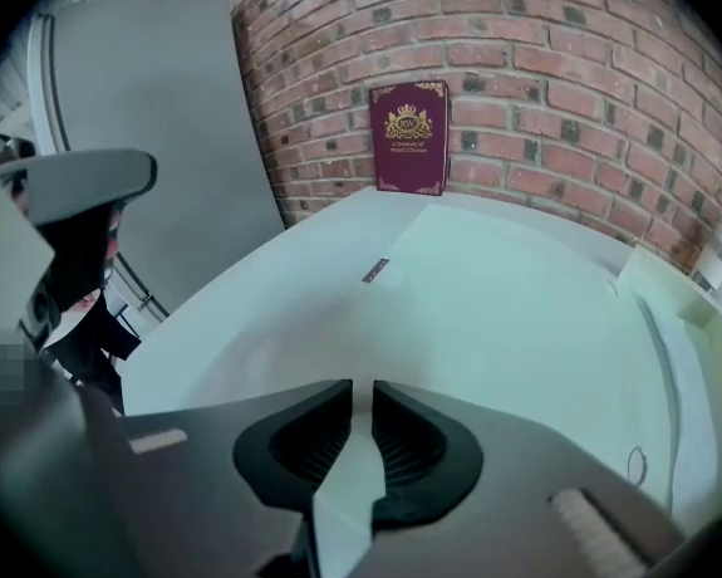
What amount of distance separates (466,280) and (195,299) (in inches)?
13.44

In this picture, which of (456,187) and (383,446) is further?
(456,187)

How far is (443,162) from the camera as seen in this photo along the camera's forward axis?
0.981 feet

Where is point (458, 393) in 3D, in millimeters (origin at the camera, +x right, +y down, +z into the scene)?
(67, 72, 112)

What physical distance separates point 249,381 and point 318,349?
0.206ft

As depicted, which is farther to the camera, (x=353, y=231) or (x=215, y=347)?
(x=353, y=231)

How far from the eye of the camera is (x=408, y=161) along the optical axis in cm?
33.3

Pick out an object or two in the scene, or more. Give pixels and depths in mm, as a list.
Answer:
- folder (511, 308): 145 mm

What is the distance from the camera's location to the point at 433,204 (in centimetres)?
32.3

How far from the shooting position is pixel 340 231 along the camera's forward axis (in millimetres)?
284

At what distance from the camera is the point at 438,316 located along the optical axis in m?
0.15

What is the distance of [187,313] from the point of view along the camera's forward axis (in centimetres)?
19.8

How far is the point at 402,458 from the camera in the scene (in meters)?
0.07

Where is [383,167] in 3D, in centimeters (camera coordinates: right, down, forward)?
(4.8, -26.4, 37.0)

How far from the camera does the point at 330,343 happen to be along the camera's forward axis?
0.490ft

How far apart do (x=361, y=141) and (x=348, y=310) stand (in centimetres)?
44.3

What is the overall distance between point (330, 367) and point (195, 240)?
0.56m

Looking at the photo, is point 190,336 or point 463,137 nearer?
point 190,336
